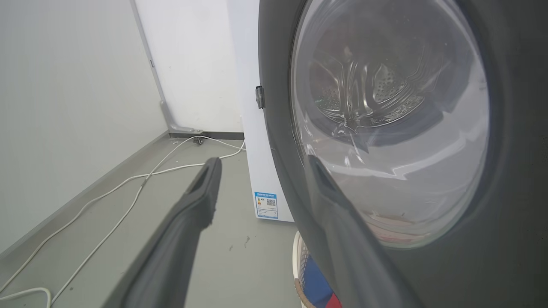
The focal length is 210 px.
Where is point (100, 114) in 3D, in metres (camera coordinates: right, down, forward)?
(-0.721, -0.142, 0.866)

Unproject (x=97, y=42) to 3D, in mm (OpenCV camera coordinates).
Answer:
(-704, -430, 818)

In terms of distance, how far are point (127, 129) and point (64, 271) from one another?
618mm

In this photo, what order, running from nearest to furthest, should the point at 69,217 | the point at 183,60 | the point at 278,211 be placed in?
the point at 278,211 < the point at 69,217 < the point at 183,60

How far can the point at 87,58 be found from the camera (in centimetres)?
79.0

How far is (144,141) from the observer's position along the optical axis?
1.11 m

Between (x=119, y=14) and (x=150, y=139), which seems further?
(x=150, y=139)

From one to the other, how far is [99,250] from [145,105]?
71.8 cm

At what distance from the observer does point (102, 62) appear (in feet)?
2.79

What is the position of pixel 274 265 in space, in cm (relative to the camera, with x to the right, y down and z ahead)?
(0.8, 33.4, 59.6)

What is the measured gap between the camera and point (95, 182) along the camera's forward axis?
86.9cm

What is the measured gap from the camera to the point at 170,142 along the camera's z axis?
1.32 meters

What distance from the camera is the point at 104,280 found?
59.0 cm

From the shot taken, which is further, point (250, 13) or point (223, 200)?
point (223, 200)

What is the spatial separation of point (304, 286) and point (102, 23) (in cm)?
119.7

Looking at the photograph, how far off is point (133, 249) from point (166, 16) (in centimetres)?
99.8

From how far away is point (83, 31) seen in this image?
76.3 centimetres

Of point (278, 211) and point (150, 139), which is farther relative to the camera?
point (150, 139)

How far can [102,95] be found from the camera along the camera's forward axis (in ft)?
2.84

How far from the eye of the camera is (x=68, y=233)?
74.7 centimetres

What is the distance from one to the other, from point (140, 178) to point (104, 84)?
0.45 m

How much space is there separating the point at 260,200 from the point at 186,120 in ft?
2.81

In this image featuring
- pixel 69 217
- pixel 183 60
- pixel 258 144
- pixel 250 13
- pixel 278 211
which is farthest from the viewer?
pixel 183 60
